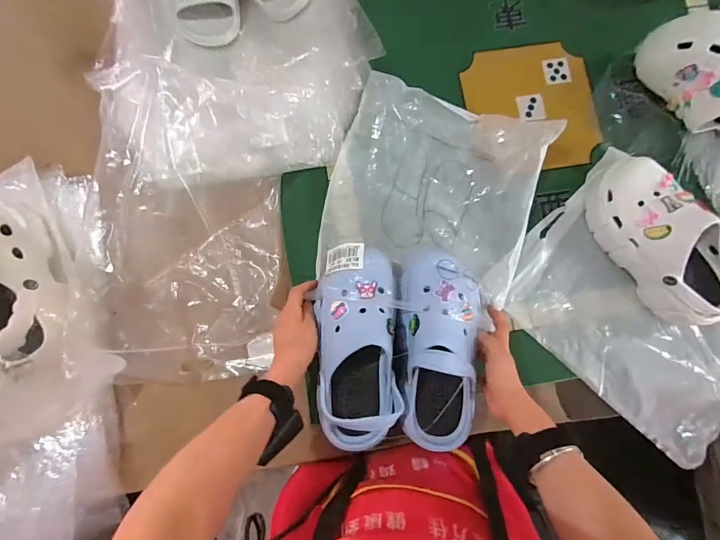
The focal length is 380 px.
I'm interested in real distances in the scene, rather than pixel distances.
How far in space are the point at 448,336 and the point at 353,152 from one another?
317 millimetres

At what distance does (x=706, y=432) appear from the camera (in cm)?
56.7

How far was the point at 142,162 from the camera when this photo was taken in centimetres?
51.8

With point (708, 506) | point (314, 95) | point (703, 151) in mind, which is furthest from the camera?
point (708, 506)

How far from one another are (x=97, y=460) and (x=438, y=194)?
62.2cm

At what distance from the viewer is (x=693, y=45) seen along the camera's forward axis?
55.4 centimetres

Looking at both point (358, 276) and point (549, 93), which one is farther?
point (549, 93)

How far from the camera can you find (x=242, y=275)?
0.581m

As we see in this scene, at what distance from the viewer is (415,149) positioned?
1.970 ft

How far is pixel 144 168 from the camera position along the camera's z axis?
20.48 inches

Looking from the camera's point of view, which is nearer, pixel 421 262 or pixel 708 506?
pixel 421 262

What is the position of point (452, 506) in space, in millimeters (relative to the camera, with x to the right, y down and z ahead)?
(98, 251, 400)

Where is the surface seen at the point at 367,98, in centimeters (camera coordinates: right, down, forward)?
(1.3, -27.5, 60.5)

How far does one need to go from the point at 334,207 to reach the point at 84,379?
1.390 ft

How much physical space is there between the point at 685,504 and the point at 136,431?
1.184m

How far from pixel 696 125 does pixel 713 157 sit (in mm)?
62

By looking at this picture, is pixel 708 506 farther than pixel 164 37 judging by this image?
Yes

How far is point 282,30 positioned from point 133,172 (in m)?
0.297

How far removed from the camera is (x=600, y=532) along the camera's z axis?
30.0 centimetres

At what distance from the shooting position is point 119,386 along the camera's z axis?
55.2 centimetres

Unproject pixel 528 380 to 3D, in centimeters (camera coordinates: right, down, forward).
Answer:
(26.1, 17.1, 58.3)

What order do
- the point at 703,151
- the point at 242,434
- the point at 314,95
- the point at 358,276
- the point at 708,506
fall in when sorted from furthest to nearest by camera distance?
the point at 708,506 → the point at 703,151 → the point at 314,95 → the point at 358,276 → the point at 242,434

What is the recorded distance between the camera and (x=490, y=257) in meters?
0.580
